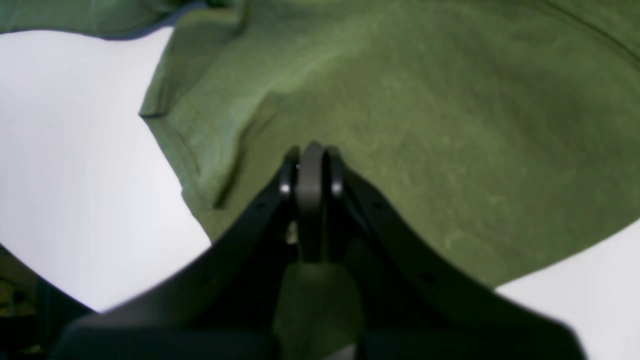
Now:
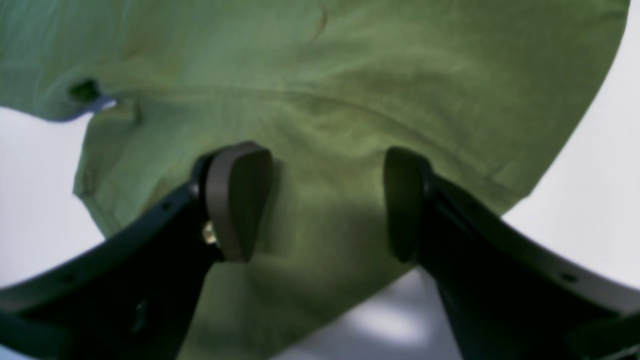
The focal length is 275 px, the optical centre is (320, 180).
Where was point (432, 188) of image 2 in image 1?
on the gripper
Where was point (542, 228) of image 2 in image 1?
out of view
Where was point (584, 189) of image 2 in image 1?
out of view
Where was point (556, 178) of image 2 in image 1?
out of view
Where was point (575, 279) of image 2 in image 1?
on the gripper
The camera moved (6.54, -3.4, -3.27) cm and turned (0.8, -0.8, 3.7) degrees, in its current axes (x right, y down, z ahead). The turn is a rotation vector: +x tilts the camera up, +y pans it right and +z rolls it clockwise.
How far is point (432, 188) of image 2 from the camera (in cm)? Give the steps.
In image 1: it moves with the camera, so can't triangulate
Depth ≈ 8.1 cm
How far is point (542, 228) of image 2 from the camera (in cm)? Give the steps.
In image 1: out of view, so can't triangulate
Depth ≈ 11.3 cm
